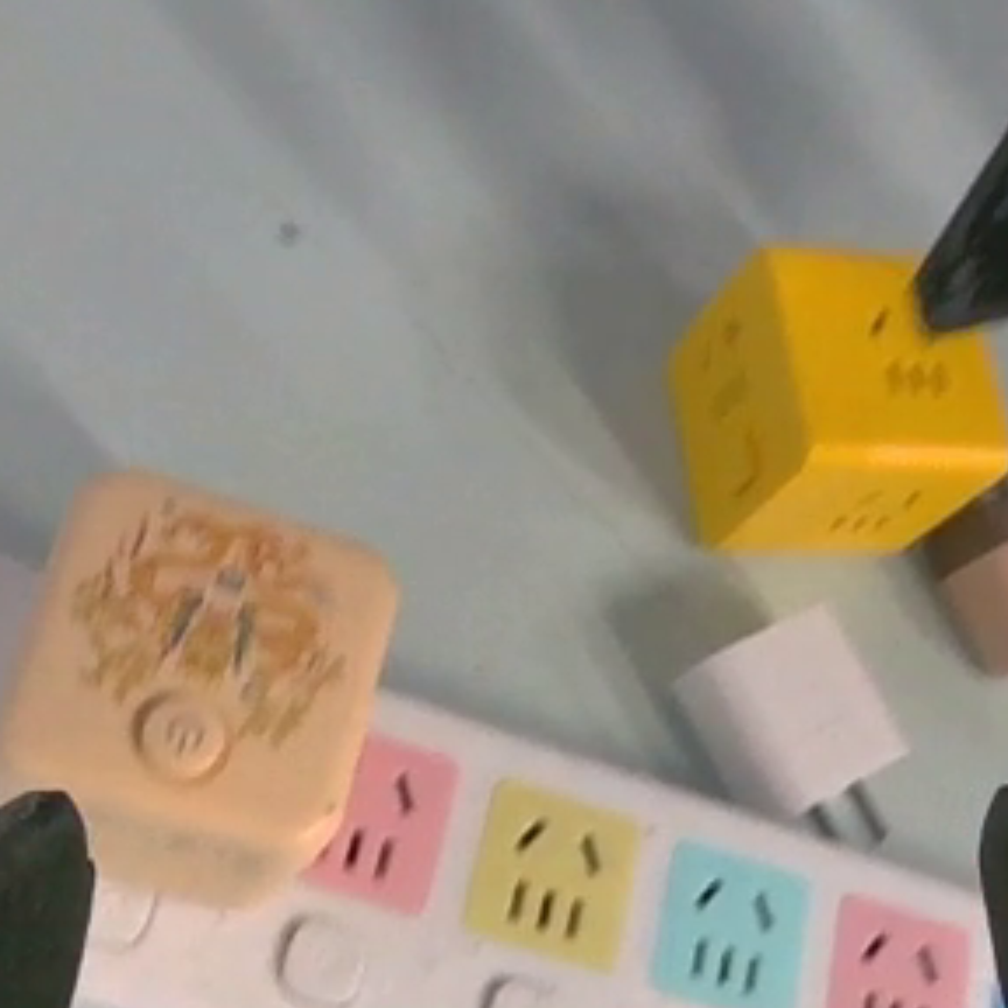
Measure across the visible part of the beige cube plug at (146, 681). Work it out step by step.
Physical size: about 5.4 cm
Endpoints: (27, 644), (358, 747)
Size in pixels = sqrt((358 - 27)^2 + (747 - 644)^2) = 347 px
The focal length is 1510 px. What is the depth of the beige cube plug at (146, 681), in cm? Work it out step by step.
Distance = focal length * physical size / size in pixels = 1510 * 5.4 / 347 = 23.5 cm
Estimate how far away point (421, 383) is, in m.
0.379
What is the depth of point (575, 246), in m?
0.411
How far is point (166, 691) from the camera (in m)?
0.237
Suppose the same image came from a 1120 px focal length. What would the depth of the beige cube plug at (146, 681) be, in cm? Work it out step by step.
Distance = focal length * physical size / size in pixels = 1120 * 5.4 / 347 = 17.4 cm
